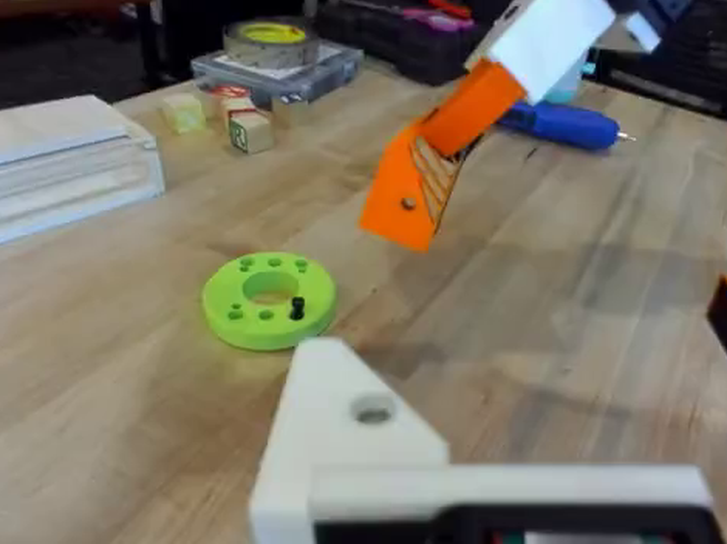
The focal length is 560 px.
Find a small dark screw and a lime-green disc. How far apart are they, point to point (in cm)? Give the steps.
Small dark screw: pixel (296, 314), depth ≈ 37.2 cm
Lime-green disc: pixel (259, 320), depth ≈ 36.7 cm
Difference across the image ≈ 2.3 cm
Depth difference = 37.2 − 36.7 = 0.5 cm
Total distance = √(difference across the image² + depth difference²) = √(2.3² + 0.5²) = 2.4 cm
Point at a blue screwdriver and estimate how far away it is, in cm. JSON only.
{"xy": [571, 125], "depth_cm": 68.3}
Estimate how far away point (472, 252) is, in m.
0.494
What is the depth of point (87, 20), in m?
3.329
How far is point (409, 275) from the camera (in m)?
0.456
